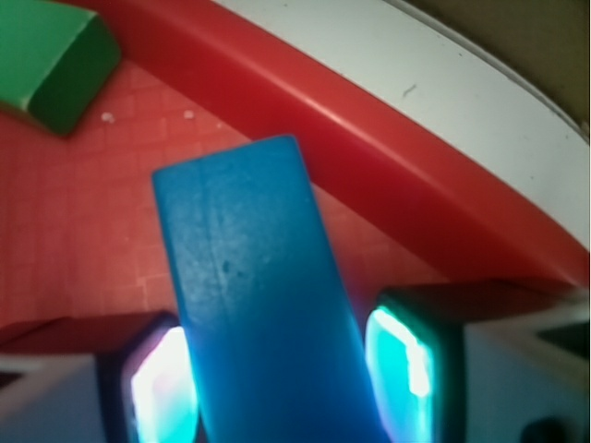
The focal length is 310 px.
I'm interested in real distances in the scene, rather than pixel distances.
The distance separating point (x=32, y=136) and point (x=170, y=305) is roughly 8.3 cm.
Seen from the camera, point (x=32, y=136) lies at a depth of 10.6 cm.
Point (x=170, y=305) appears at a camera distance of 9.7 cm.
